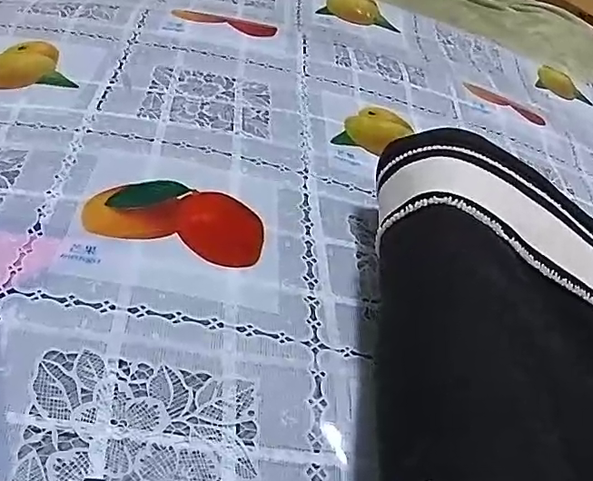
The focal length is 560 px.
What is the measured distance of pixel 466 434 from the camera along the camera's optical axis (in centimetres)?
15.0

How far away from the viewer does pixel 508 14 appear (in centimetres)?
84.9

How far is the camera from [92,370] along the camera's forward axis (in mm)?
179

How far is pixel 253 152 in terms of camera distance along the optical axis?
0.307 metres

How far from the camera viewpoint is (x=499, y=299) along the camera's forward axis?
18.6cm

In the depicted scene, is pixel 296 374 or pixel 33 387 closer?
pixel 33 387

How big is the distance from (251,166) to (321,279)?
0.274 ft

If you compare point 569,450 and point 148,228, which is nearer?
point 569,450

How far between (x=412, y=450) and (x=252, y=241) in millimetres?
132

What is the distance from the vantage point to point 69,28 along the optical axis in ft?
1.212

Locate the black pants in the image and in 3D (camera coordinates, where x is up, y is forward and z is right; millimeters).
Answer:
(592,406), at (-55, 176, 109)

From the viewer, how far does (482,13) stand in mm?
784

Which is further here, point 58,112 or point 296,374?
point 58,112

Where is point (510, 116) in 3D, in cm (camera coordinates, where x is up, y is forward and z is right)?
(11.2, 45.1, 18.3)

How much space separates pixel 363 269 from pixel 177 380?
0.363ft

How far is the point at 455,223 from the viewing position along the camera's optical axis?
210mm

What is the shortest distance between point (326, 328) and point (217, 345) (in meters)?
0.048

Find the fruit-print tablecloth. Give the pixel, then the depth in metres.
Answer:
(130, 99), 0.320 metres

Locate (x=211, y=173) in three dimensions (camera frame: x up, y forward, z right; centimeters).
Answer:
(3.5, 28.3, -4.3)
